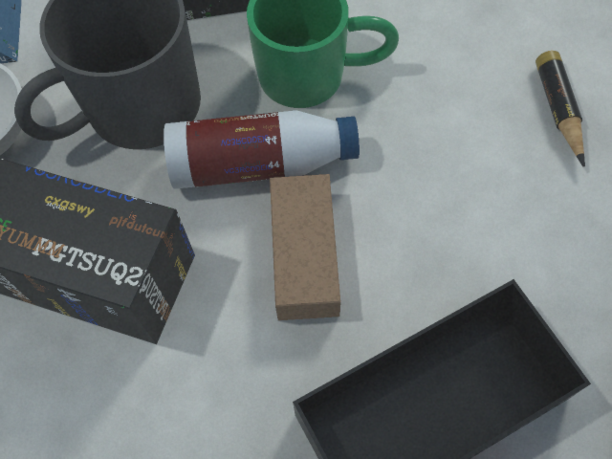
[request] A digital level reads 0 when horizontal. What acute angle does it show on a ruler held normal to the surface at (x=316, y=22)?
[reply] ~3°
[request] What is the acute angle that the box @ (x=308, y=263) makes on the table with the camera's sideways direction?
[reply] ~87°
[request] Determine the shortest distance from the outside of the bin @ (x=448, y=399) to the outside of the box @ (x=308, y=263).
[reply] ~1.7 in
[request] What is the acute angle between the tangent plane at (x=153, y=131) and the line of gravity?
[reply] ~3°
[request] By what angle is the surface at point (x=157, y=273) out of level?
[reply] ~90°
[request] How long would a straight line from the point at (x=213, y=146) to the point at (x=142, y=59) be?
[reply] ~5.3 in
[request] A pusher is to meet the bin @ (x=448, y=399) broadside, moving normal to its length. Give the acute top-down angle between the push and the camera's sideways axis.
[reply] ~64°
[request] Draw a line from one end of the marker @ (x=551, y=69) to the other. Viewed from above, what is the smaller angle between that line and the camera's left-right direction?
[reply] ~84°
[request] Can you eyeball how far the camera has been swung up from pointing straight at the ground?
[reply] ~26°
